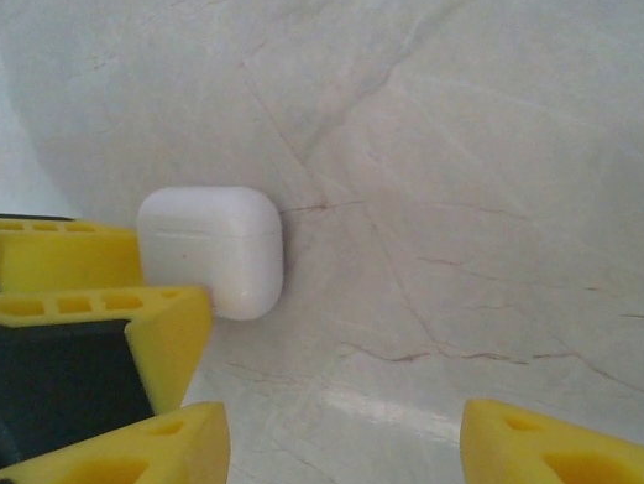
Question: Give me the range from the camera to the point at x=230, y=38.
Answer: ~0.169 meters

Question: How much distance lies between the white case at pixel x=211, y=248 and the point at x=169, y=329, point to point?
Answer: ~0.029 meters

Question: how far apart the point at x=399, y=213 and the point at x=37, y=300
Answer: ~0.103 meters

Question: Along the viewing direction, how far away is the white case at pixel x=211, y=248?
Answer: ~0.160 meters

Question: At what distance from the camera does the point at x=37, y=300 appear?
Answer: ~0.132 meters

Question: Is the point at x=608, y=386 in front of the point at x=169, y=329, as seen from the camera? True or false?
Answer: true

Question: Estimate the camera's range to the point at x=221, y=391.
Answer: ~0.192 meters

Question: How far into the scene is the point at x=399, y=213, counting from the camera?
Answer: ~0.142 meters

